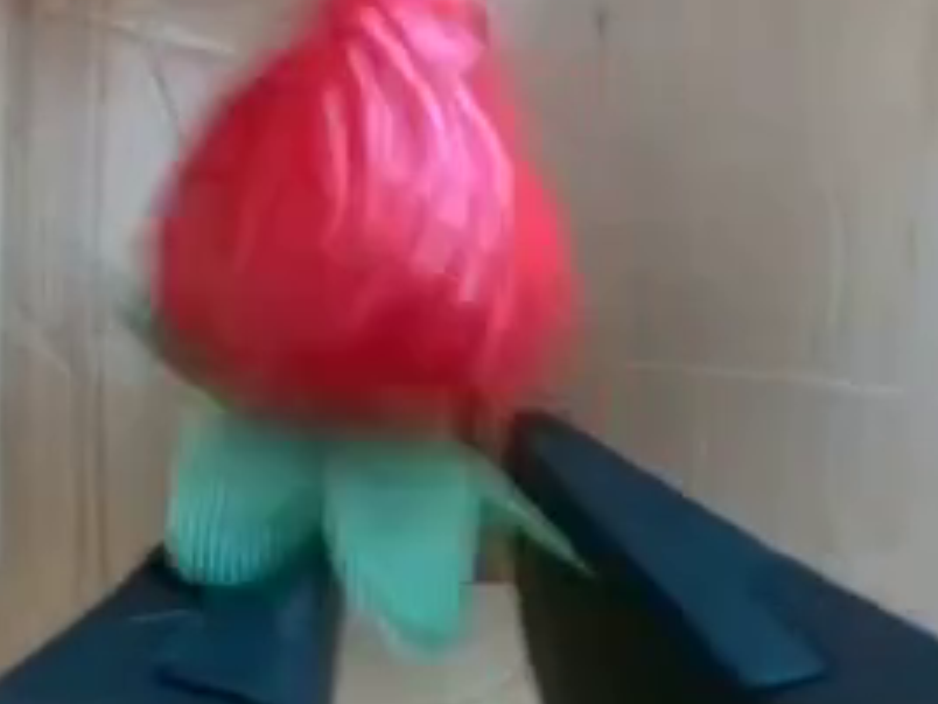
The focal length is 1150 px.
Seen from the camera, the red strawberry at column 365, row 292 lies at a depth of 9.2 cm.
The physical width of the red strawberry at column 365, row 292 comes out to 3.4 cm.
